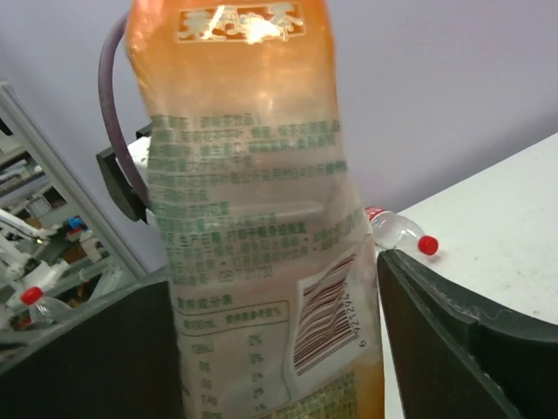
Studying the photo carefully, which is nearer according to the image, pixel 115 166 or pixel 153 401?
pixel 153 401

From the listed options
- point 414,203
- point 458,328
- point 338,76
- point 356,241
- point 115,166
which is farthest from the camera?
point 414,203

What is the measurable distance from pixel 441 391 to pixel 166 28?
105 millimetres

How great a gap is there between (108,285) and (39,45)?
2.387ft

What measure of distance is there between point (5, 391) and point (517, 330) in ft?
0.272

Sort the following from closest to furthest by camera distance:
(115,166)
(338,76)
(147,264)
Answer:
1. (115,166)
2. (338,76)
3. (147,264)

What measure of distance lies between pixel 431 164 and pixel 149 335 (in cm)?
81.7

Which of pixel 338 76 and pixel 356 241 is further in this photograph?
pixel 338 76

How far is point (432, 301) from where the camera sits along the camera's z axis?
9.3 centimetres

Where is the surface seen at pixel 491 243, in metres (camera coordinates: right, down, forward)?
(0.351, 0.057, 0.600)

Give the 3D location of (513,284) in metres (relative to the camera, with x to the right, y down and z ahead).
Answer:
(0.337, 0.107, 0.518)

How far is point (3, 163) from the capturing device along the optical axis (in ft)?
8.761

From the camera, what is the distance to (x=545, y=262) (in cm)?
52.4

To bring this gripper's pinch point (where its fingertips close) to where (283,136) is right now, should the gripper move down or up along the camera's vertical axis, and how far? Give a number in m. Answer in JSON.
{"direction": "up", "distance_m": 0.035}

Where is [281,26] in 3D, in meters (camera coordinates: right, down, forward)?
(0.001, -0.043, 0.089)

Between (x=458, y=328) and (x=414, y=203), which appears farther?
(x=414, y=203)

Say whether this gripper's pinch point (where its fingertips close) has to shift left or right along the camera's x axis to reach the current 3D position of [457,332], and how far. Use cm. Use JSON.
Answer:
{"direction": "right", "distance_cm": 3.1}

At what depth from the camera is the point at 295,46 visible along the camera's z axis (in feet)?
0.294

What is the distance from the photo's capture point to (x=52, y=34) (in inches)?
24.14

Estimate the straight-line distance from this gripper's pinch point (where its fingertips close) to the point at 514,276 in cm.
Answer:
51.3

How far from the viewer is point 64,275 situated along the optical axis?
4.317 feet

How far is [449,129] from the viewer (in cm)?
78.6

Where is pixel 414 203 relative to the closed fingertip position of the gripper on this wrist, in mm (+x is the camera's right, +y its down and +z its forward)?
(303, -31, 697)

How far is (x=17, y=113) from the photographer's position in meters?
0.626

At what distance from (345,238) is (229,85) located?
1.84 inches

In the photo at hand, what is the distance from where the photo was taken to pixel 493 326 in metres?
0.069

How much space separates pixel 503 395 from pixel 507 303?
527 millimetres
